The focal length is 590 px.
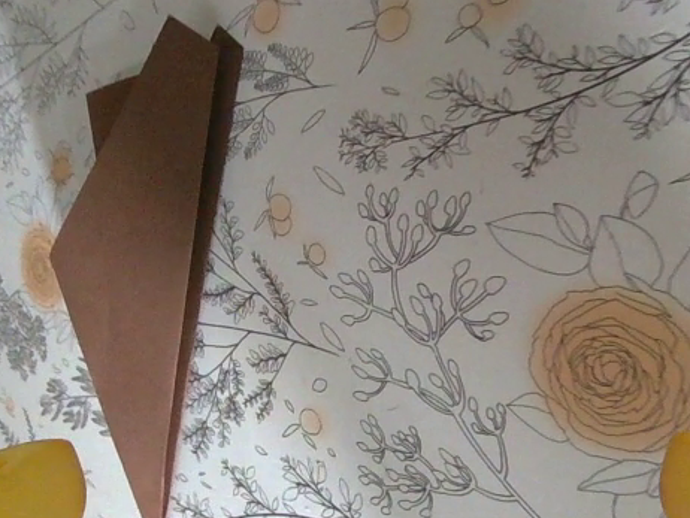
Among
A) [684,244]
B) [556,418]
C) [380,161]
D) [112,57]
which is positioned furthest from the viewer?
[112,57]

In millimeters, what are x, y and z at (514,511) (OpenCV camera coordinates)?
(44, 65, 150)

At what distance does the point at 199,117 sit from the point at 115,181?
40 mm

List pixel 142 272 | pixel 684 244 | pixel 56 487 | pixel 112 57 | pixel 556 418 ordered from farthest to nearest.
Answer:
pixel 112 57
pixel 142 272
pixel 556 418
pixel 684 244
pixel 56 487

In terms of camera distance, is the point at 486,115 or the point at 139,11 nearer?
the point at 486,115

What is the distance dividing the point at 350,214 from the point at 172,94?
7.5 centimetres

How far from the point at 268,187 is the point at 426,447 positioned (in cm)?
9.3

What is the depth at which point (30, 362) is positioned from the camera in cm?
30.6

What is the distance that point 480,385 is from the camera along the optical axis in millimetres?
152

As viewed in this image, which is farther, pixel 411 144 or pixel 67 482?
pixel 411 144

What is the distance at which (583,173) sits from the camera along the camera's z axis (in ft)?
0.426

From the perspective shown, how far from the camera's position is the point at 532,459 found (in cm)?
14.5

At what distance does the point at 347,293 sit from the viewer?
6.89 inches

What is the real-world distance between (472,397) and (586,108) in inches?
3.06

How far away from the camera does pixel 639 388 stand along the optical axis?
0.420 ft

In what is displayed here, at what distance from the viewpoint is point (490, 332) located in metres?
0.148

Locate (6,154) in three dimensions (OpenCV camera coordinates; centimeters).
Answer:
(-17.0, -5.3, 29.7)

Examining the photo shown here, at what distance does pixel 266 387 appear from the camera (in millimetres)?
201

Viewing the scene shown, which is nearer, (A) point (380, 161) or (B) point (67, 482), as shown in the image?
(B) point (67, 482)

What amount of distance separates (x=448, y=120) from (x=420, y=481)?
0.101 m

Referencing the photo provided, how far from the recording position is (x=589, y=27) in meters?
0.125

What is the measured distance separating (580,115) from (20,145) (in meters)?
0.265

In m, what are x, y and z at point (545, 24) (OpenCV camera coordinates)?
(0.046, -0.054, 0.131)
